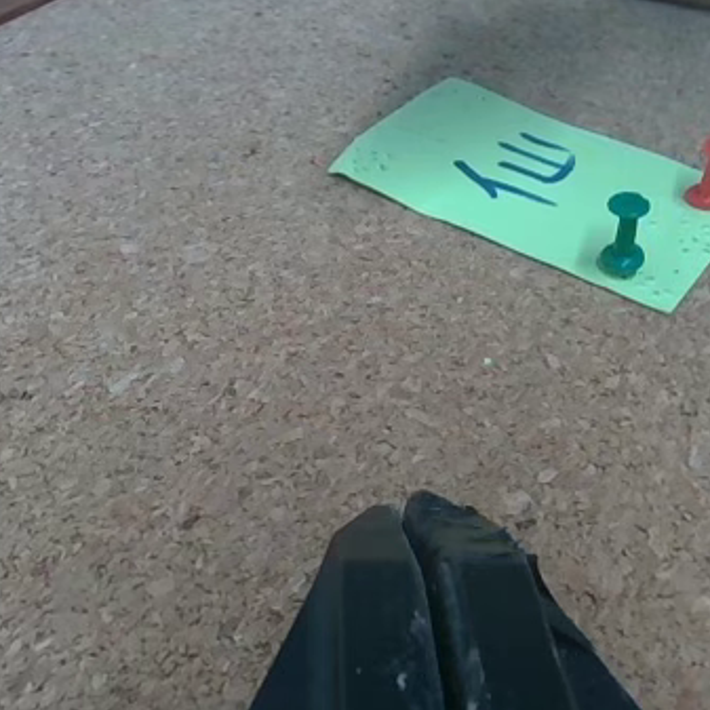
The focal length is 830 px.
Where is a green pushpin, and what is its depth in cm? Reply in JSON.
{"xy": [626, 237], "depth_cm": 14.5}
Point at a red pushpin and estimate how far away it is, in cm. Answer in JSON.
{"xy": [708, 167], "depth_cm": 16.1}
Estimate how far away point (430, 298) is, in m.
0.14
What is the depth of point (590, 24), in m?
0.23
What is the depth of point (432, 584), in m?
0.08
